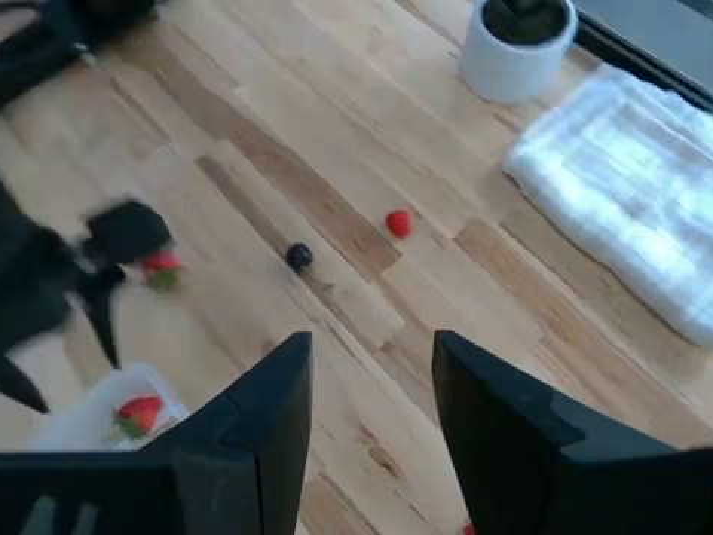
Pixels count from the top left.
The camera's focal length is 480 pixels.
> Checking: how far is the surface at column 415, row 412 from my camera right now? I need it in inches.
roughly 16.3 in
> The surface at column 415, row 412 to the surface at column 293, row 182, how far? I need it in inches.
roughly 10.1 in
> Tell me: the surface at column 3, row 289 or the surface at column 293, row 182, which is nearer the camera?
the surface at column 3, row 289
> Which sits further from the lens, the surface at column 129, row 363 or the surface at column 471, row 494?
the surface at column 129, row 363
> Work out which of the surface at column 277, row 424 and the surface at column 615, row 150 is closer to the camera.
the surface at column 277, row 424
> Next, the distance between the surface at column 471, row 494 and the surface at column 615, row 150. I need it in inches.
roughly 18.7 in
